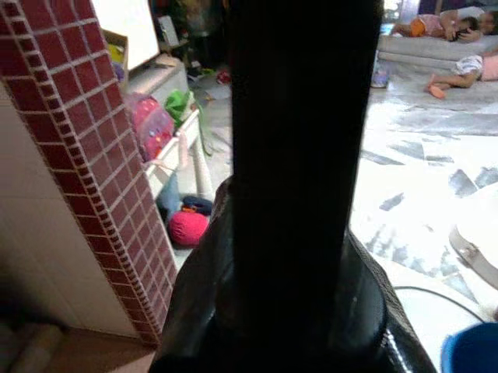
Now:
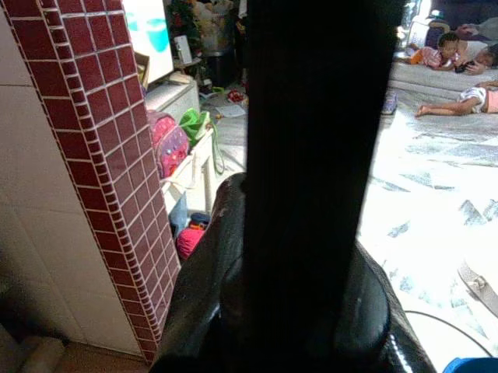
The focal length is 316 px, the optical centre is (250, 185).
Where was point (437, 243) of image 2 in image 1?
[429, 214]
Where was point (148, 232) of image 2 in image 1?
[133, 215]
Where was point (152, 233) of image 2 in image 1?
[138, 216]
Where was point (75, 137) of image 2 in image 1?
[43, 118]
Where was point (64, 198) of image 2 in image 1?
[41, 184]
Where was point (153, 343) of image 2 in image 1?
[148, 324]
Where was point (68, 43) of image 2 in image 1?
[22, 17]
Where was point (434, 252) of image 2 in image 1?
[426, 222]
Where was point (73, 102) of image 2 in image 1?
[36, 81]
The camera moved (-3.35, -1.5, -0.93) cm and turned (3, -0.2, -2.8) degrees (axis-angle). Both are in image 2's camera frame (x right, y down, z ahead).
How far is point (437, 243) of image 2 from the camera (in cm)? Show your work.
Same point in image 1: (429, 214)
Lens distortion: small
Corrected for the turn = (429, 214) rotated by (-3, 0.2, 2.8) degrees = (430, 240)
Parallax in x = 430 - 437 = -7 px, too small to triangulate
Depth ~ 115.0 cm
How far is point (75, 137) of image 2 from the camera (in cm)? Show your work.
Same point in image 1: (43, 118)
Lens distortion: small
Corrected for the turn = (43, 118) rotated by (-3, 0.2, 2.8) degrees = (50, 125)
Parallax in x = 50 - 75 = -25 px
Pixels from centre = 50 - 250 = -200 px
Depth = (focal length * move right - pixels from centre * move ahead) / parallax = (316 * (-3.35) - (-200) * (-0.93)) / (-25) = (-1058.6 - 186) / (-25) = -1244.6 / (-25) = 49.8 cm
